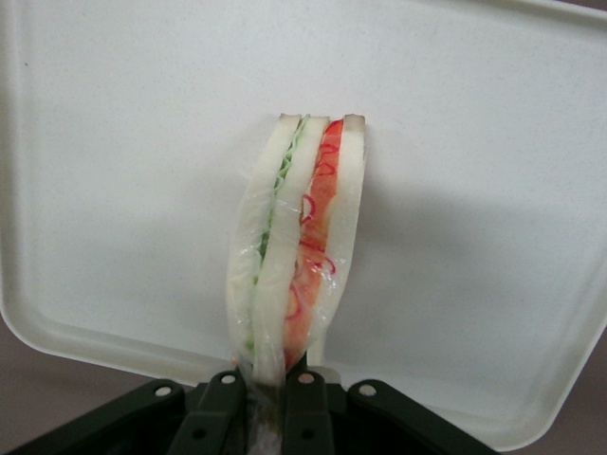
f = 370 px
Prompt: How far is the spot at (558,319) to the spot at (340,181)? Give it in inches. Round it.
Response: It comes to 7 inches.

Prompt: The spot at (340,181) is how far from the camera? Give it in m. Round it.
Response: I'd estimate 0.16 metres.

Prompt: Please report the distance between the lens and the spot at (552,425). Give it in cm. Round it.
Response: 26 centimetres or so.

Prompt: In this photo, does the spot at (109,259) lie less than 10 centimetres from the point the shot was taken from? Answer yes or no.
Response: No

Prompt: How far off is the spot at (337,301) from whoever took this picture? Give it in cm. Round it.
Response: Its depth is about 14 centimetres.

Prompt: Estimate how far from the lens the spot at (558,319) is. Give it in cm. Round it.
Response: The depth is 23 centimetres.

